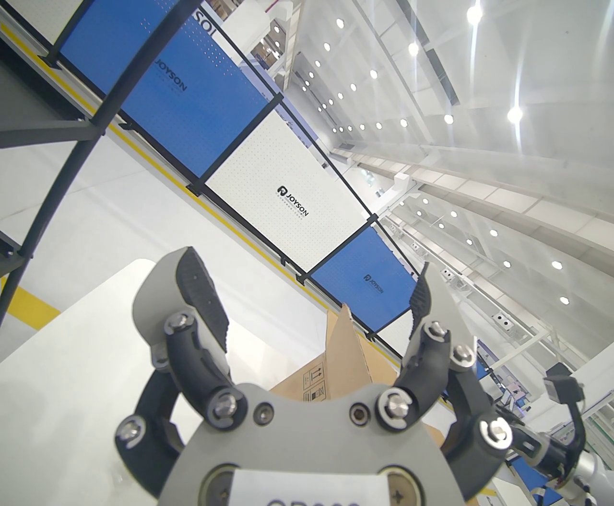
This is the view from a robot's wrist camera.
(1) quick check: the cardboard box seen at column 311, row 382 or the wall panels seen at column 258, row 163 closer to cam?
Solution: the cardboard box
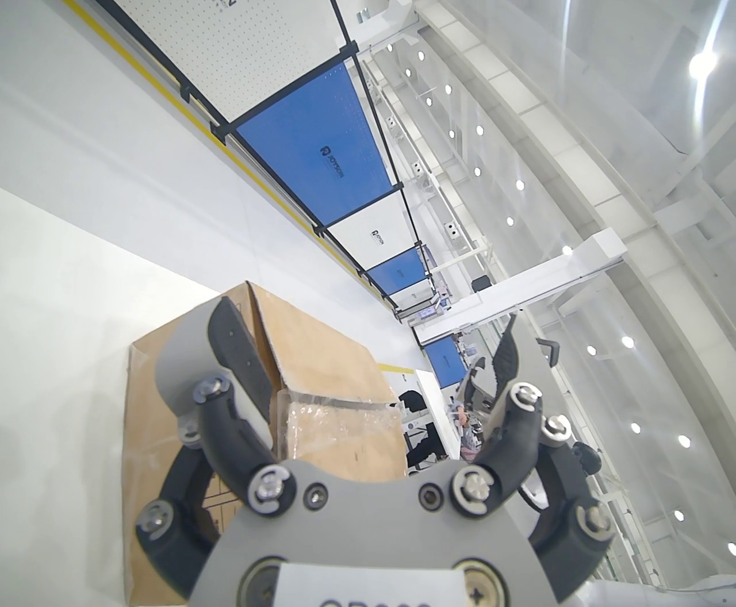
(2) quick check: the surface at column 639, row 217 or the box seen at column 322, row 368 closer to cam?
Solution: the box seen at column 322, row 368
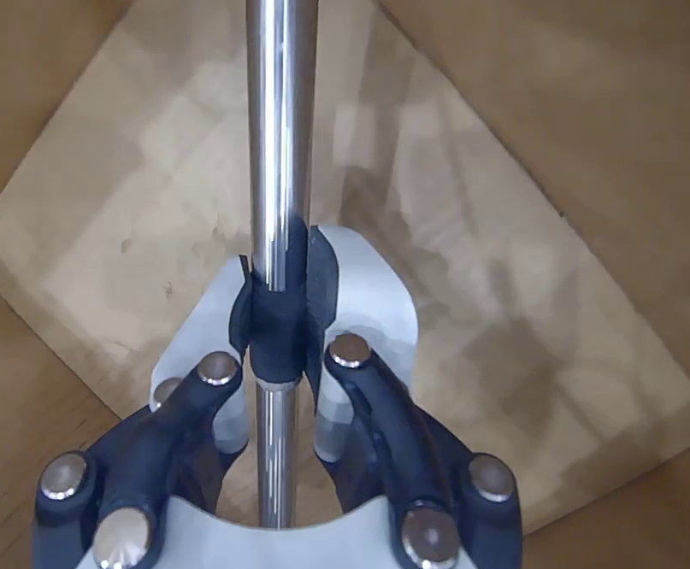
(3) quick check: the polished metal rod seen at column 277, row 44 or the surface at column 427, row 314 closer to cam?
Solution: the polished metal rod seen at column 277, row 44
